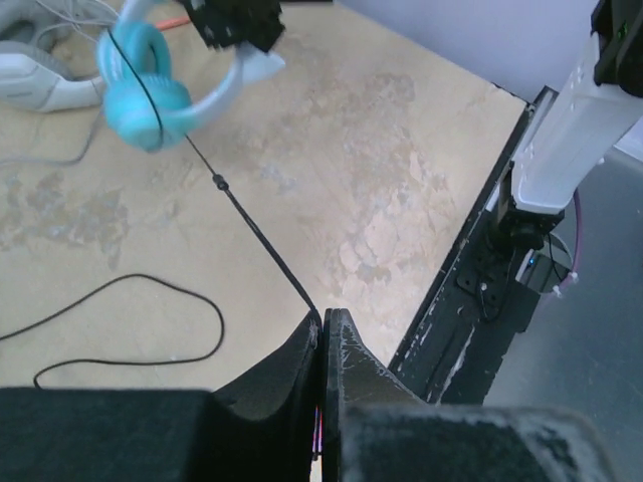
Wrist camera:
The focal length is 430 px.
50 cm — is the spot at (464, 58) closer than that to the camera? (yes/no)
no
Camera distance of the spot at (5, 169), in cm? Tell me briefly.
Looking through the camera, the spot at (5, 169) is about 62.1 cm away.
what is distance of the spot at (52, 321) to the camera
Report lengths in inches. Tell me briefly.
The range from the camera to the spot at (52, 321) is 21.6 in.
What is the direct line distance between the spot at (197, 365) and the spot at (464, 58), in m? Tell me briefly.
Going straight from the spot at (197, 365) to the spot at (464, 58) covers 0.659 m.
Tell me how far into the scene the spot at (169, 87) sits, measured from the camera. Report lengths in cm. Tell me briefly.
The z-distance from the camera to the spot at (169, 87) is 46.1 cm.
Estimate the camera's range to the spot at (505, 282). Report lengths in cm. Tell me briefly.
The spot at (505, 282) sits 57.2 cm from the camera.
